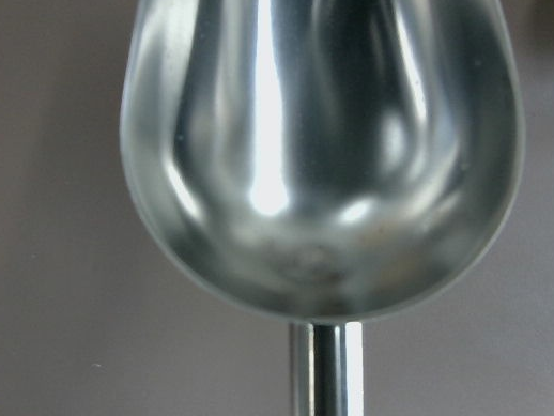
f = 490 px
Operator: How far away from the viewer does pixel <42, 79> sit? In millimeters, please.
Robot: 311 mm.
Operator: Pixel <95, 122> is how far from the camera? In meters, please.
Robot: 0.324 m.
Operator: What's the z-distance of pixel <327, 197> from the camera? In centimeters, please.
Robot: 15.2 cm.
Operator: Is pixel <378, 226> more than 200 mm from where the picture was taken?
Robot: Nope.
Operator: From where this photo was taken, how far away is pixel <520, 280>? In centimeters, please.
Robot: 40.5 cm.
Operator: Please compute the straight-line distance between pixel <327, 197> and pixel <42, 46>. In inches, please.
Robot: 9.5 in.
